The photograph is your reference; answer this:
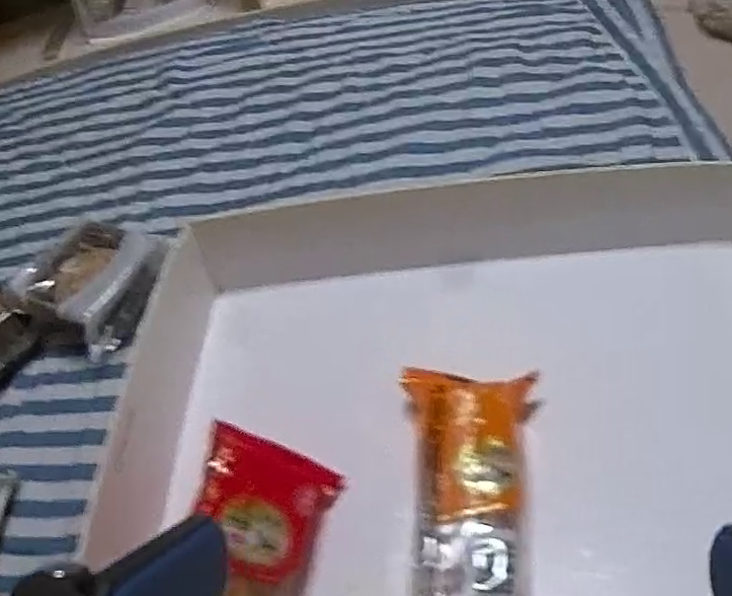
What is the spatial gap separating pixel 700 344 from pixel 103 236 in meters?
0.331

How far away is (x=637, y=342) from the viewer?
1.108 ft

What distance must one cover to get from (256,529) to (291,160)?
282 mm

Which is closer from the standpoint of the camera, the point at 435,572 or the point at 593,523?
the point at 435,572

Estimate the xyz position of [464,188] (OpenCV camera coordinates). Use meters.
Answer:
(0.048, -0.055, 0.374)

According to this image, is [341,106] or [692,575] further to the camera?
[341,106]

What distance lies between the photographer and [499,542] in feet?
0.813

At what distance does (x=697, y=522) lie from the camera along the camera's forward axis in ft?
0.872

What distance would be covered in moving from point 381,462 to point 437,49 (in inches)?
13.75

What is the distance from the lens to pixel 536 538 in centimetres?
27.8

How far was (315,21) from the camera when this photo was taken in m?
0.629

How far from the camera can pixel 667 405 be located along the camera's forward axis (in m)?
0.308

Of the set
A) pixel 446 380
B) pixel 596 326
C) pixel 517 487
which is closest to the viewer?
pixel 517 487

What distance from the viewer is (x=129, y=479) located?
11.85 inches

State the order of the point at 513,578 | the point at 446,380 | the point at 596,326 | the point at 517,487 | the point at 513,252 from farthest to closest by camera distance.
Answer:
1. the point at 513,252
2. the point at 596,326
3. the point at 446,380
4. the point at 517,487
5. the point at 513,578

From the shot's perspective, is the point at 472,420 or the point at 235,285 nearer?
the point at 472,420

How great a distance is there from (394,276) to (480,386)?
0.363 ft

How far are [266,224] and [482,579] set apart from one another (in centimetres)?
22.2

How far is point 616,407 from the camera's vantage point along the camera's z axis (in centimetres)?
31.4

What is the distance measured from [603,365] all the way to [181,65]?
1.476ft

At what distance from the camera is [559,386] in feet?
1.078

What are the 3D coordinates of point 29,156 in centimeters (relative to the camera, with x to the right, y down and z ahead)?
(-27.4, -11.6, 56.0)

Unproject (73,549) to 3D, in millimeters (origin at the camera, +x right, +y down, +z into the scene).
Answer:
(-139, 112, 316)
